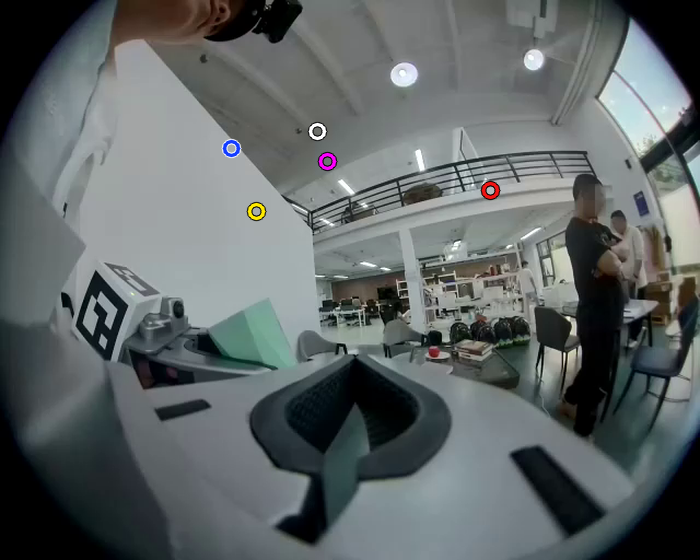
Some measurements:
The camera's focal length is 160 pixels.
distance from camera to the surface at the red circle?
2.29 meters
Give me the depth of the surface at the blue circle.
1.05 meters
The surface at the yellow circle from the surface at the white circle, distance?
3.90 meters
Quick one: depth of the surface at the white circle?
3.46 meters
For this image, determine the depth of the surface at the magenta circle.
4.30 meters
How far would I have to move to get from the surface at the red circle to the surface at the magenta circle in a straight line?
4.26 meters
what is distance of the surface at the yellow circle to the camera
1.29 meters
